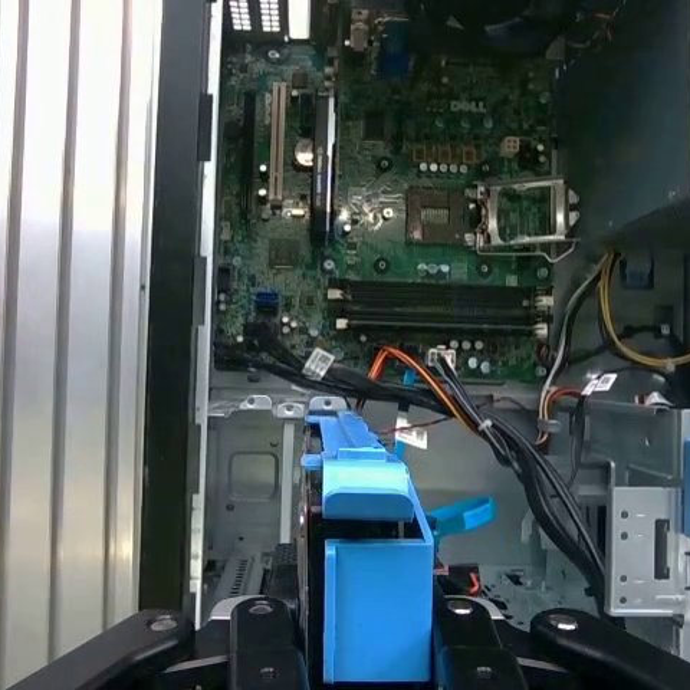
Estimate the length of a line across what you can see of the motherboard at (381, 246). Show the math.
Real size: about 22.6 cm
Edge pixels: (367, 366), (406, 50)
Apparent size = sqrt((406 - 367)^2 + (366 - 50)^2) = 318 px
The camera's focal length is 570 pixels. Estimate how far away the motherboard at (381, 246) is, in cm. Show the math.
Depth = focal length * real size / apparent size = 570 * 22.6 / 318 = 40.5 cm
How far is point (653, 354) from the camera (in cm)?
42.5
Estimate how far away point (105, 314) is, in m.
0.43
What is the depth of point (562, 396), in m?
0.39
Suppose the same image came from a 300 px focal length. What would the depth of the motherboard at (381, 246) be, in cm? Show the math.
Depth = focal length * real size / apparent size = 300 * 22.6 / 318 = 21.3 cm
